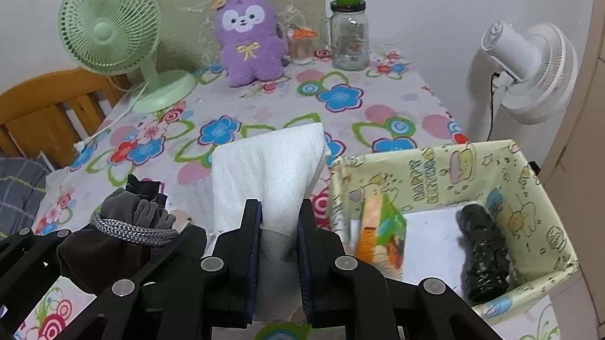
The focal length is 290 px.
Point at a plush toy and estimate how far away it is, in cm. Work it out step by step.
Pixel: (252, 53)
Edges: (217, 41), (276, 29)
Apparent span = √((276 − 217)² + (41 − 29)²) = 60 px
Physical span ≈ 12.6 cm
Depth = focal length × physical span ÷ apparent span = 290 × 12.6 ÷ 60 = 60.9 cm
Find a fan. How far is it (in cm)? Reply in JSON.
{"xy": [110, 14], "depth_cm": 40.8}
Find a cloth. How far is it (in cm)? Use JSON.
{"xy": [275, 169], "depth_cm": 12.4}
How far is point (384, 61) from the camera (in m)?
0.59
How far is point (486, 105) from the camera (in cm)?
78.2
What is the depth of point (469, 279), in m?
0.19
